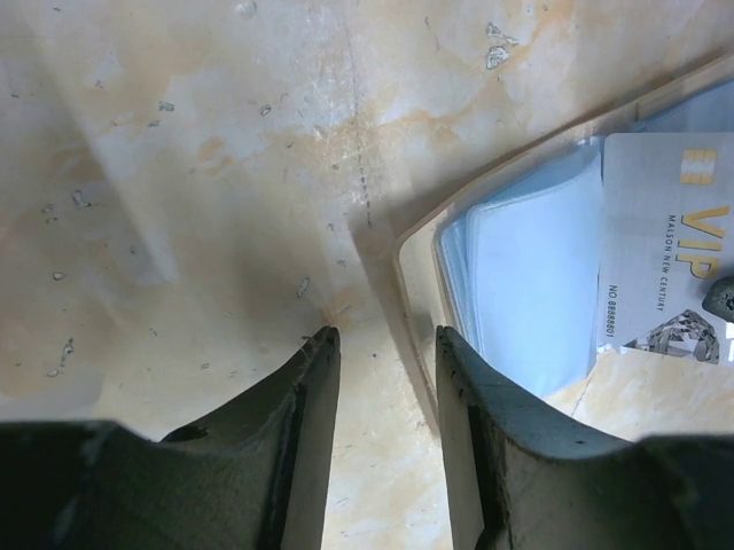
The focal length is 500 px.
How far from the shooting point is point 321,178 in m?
0.133

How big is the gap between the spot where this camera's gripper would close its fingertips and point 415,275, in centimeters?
2.3

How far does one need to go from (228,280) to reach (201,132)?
3.9 centimetres

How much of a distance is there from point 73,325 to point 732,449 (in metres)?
0.132

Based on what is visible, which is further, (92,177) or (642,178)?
(642,178)

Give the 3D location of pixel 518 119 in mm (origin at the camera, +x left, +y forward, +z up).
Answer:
(-47, 151, 48)

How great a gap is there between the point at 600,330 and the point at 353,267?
0.342 feet

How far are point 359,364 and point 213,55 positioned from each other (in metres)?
0.099

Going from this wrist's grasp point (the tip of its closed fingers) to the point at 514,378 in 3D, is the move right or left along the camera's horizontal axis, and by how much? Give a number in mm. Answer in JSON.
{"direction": "right", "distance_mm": 47}

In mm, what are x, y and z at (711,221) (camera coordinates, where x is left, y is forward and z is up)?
(-107, 148, 17)

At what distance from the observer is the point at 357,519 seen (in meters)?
0.191

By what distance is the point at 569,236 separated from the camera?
16.1 cm

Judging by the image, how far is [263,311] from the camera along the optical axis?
0.141m

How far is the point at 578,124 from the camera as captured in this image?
6.32 inches

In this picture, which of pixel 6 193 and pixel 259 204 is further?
pixel 259 204

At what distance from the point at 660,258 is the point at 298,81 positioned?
130 millimetres

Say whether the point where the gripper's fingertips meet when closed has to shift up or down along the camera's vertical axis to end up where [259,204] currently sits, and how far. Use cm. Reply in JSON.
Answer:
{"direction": "up", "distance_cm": 3.8}

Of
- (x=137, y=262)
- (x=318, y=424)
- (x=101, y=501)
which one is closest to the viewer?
(x=101, y=501)

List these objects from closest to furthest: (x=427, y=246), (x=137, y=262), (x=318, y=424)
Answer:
(x=318, y=424) < (x=137, y=262) < (x=427, y=246)

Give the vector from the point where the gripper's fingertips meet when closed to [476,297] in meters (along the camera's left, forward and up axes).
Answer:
(-0.029, 0.006, 0.012)

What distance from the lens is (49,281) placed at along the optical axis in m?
0.117

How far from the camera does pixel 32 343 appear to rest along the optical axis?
0.395 feet

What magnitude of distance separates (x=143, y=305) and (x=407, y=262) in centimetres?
7.5

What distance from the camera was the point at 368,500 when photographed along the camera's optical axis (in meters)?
0.189

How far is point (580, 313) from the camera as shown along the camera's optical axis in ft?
0.580

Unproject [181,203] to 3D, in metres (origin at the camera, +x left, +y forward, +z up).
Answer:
(0.045, 0.122, 0.017)

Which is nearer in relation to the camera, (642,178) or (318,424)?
(318,424)
